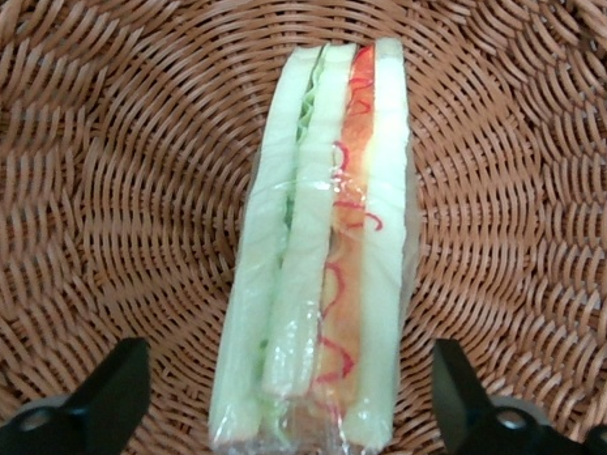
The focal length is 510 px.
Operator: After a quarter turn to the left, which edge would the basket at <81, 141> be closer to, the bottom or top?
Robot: Bottom
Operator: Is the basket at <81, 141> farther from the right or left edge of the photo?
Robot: Right
